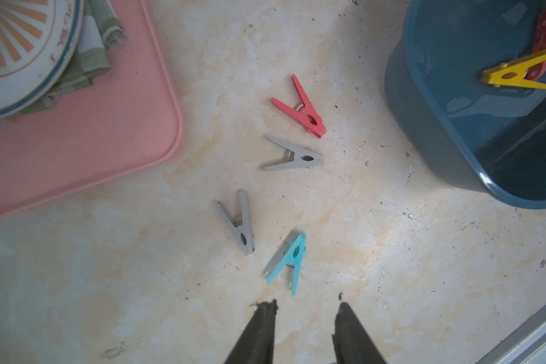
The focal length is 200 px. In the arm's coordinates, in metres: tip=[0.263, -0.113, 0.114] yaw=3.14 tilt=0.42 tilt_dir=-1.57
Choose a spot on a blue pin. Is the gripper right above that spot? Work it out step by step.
Blue pin: pixel (288, 262)
Where the gripper would land: (297, 245)
Gap right in the picture ≈ -0.009 m
Gap up in the picture ≈ -0.015 m
Picture right, in the arm's axes = (cos(yaw), sin(yaw)) = (cos(3.14), sin(3.14)) = (-1.000, 0.002)
Picture up, in the arm's axes = (-sin(yaw), cos(yaw)) = (-0.002, -1.000)
Move = gap right · picture right + gap up · picture up = -0.009 · (-1.000, 0.002) + (-0.015) · (-0.002, -1.000) = (0.009, 0.015) m
Target = tip + move = (0.263, -0.113) + (0.009, 0.015) = (0.272, -0.098) m
Length of the move = √(0.009² + 0.015²) = 0.017 m
Lined up (within 0.02 m)? 0.017 < 0.02, so yes
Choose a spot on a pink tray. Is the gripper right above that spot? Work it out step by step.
Pink tray: pixel (95, 126)
Where the gripper would land: (297, 245)
Gap right in the picture ≈ -0.187 m
Gap up in the picture ≈ 0.104 m
Picture right, in the arm's axes = (cos(yaw), sin(yaw)) = (cos(3.14), sin(3.14)) = (-1.000, 0.002)
Picture up, in the arm's axes = (-sin(yaw), cos(yaw)) = (-0.002, -1.000)
Move = gap right · picture right + gap up · picture up = -0.187 · (-1.000, 0.002) + 0.104 · (-0.002, -1.000) = (0.187, -0.104) m
Target = tip + move = (0.263, -0.113) + (0.187, -0.104) = (0.450, -0.217) m
Length of the move = √(0.187² + (-0.104)²) = 0.214 m
Lined up (within 0.02 m)? 0.214 ≥ 0.02, so no
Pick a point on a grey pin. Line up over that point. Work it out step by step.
Grey pin: pixel (241, 223)
Where the gripper would land: (297, 245)
Gap right in the picture ≈ -0.053 m
Gap up in the picture ≈ 0.018 m
Picture right, in the arm's axes = (cos(yaw), sin(yaw)) = (cos(3.14), sin(3.14)) = (-1.000, 0.002)
Picture up, in the arm's axes = (-sin(yaw), cos(yaw)) = (-0.002, -1.000)
Move = gap right · picture right + gap up · picture up = -0.053 · (-1.000, 0.002) + 0.018 · (-0.002, -1.000) = (0.053, -0.018) m
Target = tip + move = (0.263, -0.113) + (0.053, -0.018) = (0.316, -0.131) m
Length of the move = √(0.053² + (-0.018)²) = 0.056 m
Lined up before the move (within 0.02 m)? 0.056 ≥ 0.02, so no
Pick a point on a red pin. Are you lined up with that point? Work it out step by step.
Red pin: pixel (300, 105)
Where the gripper would land: (297, 245)
Gap right in the picture ≈ 0.003 m
Gap up in the picture ≈ 0.119 m
Picture right, in the arm's axes = (cos(yaw), sin(yaw)) = (cos(3.14), sin(3.14)) = (-1.000, 0.002)
Picture up, in the arm's axes = (-sin(yaw), cos(yaw)) = (-0.002, -1.000)
Move = gap right · picture right + gap up · picture up = 0.003 · (-1.000, 0.002) + 0.119 · (-0.002, -1.000) = (-0.003, -0.119) m
Target = tip + move = (0.263, -0.113) + (-0.003, -0.119) = (0.260, -0.232) m
Length of the move = √((-0.003)² + (-0.119)²) = 0.119 m
Lined up (within 0.02 m)? 0.119 ≥ 0.02, so no
